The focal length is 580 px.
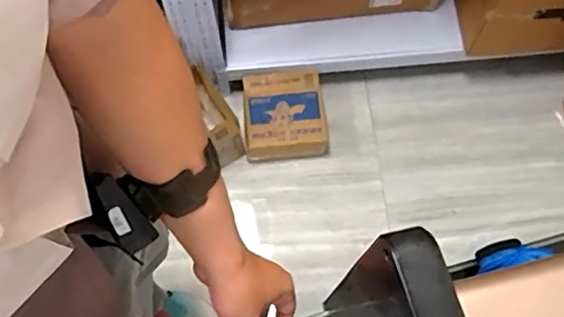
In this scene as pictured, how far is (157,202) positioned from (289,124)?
0.993 m

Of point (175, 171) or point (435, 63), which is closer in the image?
point (175, 171)

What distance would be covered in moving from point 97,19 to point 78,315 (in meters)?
0.263

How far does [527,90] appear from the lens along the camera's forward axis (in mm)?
1622

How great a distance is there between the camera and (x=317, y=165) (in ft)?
4.961

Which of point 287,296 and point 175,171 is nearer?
point 175,171

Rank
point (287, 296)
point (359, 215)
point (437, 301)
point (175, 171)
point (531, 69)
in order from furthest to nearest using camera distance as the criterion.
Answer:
point (531, 69)
point (359, 215)
point (287, 296)
point (175, 171)
point (437, 301)

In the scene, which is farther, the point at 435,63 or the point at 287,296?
the point at 435,63

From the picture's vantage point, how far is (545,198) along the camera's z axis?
1.506 m

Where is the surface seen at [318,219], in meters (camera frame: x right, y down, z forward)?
(0.095, 0.161, 1.491)

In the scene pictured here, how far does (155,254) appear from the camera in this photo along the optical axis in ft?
3.208

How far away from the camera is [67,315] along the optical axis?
1.620 ft

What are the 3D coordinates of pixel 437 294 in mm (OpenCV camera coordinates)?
(94, 82, 343)

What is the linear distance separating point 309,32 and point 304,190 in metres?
0.407

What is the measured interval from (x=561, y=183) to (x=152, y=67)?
53.86 inches

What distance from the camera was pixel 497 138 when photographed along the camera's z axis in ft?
5.104

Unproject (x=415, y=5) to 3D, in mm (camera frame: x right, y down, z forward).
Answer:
(350, -397, 1528)

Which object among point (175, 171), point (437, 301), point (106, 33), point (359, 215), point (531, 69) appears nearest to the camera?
point (437, 301)

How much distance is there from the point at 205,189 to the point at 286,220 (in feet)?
3.370

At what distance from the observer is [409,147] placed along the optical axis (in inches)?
60.44

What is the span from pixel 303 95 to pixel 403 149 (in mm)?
303

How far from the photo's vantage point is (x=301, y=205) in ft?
4.913

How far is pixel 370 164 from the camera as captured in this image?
1504mm
